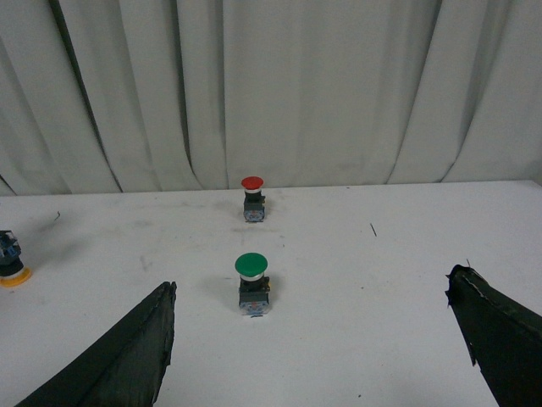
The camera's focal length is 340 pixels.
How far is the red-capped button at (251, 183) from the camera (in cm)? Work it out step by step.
Actual size ≈ 3.6 cm
Edges: (241, 183), (262, 183)
Size in pixels = 262 − 241 = 21 px
Distance = focal length × actual size ÷ size in pixels = 340 × 3.6 ÷ 21 = 58.3 cm
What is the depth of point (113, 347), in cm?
7.2
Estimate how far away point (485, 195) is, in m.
0.665
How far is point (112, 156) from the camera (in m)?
0.654
